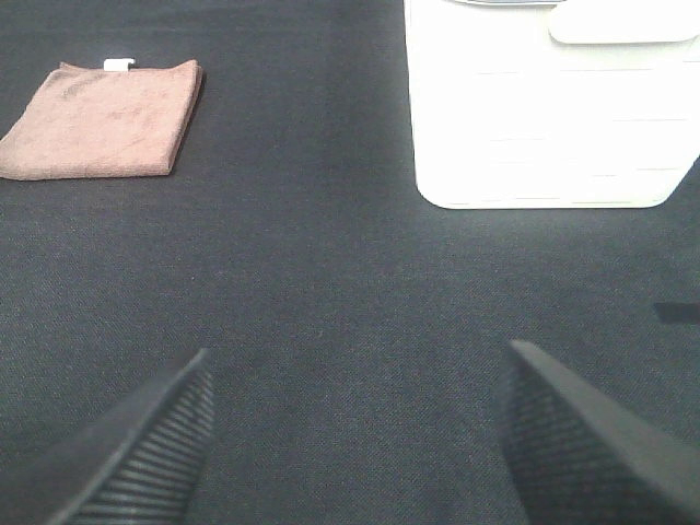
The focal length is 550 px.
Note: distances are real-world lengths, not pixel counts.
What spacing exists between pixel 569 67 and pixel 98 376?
37.2 centimetres

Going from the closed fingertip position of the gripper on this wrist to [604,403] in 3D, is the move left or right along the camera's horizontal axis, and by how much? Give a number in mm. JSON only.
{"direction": "right", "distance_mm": 41}

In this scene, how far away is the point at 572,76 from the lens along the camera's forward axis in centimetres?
34.7

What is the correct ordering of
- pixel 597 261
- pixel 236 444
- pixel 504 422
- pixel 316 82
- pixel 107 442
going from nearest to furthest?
pixel 107 442
pixel 504 422
pixel 236 444
pixel 597 261
pixel 316 82

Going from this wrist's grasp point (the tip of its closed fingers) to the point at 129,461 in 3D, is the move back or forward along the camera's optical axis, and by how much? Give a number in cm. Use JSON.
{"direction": "back", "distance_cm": 4.2}

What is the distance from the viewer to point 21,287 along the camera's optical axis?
0.44 meters

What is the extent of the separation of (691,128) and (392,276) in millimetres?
232

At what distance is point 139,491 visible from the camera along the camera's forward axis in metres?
0.08

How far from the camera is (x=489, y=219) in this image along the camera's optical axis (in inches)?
18.16

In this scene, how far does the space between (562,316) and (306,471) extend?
20.9 cm

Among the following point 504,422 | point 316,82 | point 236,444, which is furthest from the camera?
point 316,82

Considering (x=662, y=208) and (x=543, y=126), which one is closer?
(x=543, y=126)

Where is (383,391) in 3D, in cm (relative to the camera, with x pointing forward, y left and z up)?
(36.7, -2.2, -9.9)

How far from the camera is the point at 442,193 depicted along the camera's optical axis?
17.83 inches

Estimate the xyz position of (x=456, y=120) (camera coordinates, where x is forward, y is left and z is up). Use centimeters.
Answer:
(38.5, -7.5, 8.6)

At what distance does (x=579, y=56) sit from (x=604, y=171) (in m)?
0.12

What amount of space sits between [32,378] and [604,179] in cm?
44.3

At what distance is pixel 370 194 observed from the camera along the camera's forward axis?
1.600 feet

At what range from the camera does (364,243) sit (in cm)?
45.1

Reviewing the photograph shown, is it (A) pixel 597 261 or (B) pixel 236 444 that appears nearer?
(B) pixel 236 444

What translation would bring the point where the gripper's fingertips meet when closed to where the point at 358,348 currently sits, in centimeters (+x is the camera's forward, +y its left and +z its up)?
(26.8, -0.5, -4.3)

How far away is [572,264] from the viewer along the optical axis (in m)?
0.43

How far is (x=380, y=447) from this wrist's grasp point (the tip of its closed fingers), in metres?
0.24

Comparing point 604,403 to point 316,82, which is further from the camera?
point 316,82

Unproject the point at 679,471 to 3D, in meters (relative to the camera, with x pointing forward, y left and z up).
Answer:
(0.070, -0.042, -0.029)

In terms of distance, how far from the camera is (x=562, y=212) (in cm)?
46.2

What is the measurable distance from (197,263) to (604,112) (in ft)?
1.05
